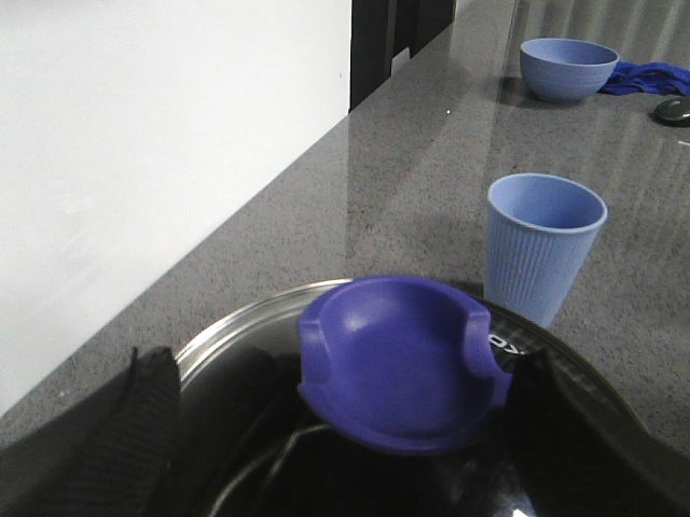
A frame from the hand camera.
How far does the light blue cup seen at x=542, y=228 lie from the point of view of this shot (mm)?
About 367 mm
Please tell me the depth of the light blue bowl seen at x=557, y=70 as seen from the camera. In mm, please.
About 805 mm
